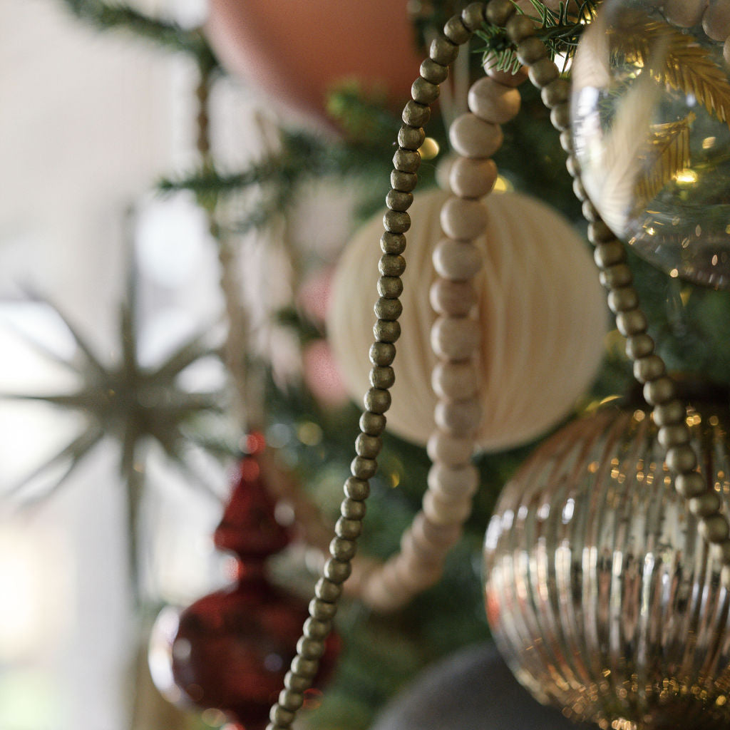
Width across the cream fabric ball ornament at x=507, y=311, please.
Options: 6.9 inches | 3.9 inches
3.9 inches
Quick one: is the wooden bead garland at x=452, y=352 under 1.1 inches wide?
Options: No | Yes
Yes
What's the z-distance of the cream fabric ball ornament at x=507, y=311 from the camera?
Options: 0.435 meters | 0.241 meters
0.435 meters
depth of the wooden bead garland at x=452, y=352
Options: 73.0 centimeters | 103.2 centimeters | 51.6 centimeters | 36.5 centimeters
36.5 centimeters
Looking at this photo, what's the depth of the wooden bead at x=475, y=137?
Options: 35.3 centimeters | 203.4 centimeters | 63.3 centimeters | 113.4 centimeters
35.3 centimeters
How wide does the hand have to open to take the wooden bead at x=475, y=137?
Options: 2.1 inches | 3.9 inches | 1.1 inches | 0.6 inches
0.6 inches
